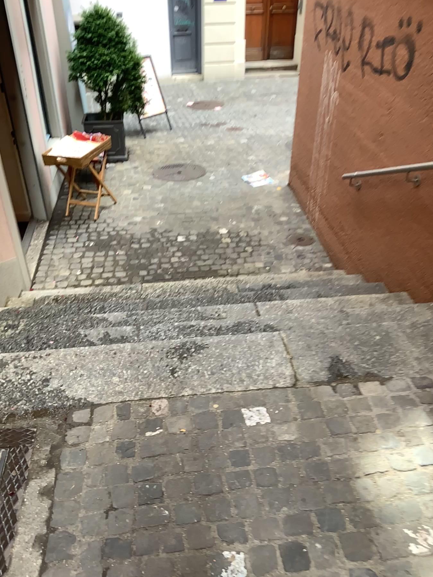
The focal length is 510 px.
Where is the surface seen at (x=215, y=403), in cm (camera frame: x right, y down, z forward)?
(0, 49, 216)

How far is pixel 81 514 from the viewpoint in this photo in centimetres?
171

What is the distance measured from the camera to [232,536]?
1.64 meters

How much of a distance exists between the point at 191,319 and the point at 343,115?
241 centimetres

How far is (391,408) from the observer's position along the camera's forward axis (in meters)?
2.11

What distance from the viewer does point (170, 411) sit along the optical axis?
2.12 m

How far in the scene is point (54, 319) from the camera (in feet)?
10.7

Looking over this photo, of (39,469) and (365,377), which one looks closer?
(39,469)

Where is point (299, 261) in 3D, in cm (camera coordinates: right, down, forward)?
(78, -25, 480)

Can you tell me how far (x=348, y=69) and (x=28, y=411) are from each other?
352cm

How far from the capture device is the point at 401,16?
10.6 ft

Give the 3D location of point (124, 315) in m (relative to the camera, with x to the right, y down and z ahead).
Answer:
(-0.60, 0.17, 3.31)

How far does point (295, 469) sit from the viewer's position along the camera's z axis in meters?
1.86

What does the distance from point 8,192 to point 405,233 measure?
3165 mm

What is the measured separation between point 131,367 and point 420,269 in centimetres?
193

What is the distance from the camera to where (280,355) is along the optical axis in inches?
95.2

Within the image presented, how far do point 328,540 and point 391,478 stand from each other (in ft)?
1.15

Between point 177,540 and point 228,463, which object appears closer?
point 177,540

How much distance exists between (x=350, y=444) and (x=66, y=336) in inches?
66.2

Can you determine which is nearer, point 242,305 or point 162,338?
point 162,338

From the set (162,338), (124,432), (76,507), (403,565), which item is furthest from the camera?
(162,338)

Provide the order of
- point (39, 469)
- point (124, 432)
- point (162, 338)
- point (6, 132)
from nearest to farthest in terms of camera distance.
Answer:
1. point (39, 469)
2. point (124, 432)
3. point (162, 338)
4. point (6, 132)

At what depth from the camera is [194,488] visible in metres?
1.80
